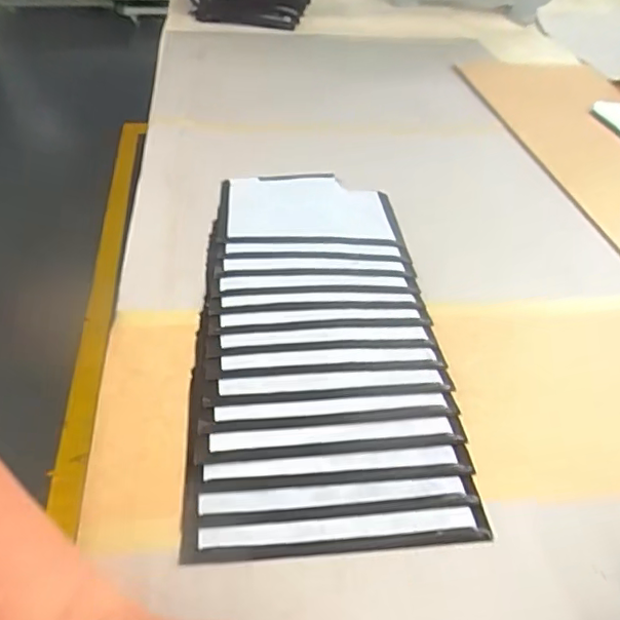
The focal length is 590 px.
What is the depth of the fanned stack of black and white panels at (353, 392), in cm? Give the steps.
Endpoints: (324, 175), (324, 555)
Real size ≈ 29.2 cm
Apparent size = 555 − 175 = 380 px
Depth = focal length × real size / apparent size = 590 × 29.2 / 380 = 45.3 cm
